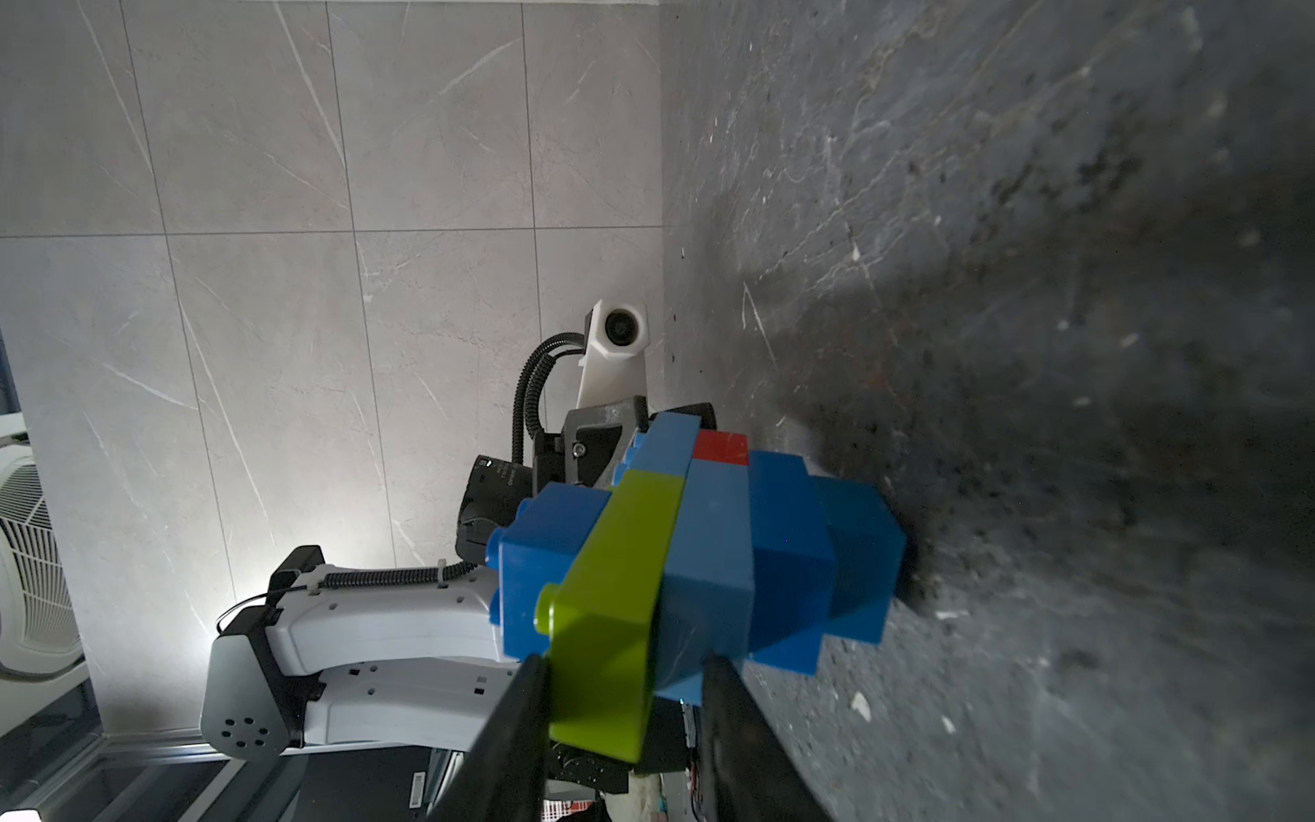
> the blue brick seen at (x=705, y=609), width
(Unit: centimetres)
1.7 centimetres
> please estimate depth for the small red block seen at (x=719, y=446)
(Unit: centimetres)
Roughly 15.1 centimetres.
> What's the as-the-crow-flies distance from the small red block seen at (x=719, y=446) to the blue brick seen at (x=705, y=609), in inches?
Around 2.7 inches, point to point.
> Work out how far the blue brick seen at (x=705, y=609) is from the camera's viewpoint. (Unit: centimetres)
That's 8.8 centimetres.
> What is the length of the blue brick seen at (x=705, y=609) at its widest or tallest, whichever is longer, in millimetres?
Around 59 millimetres long.
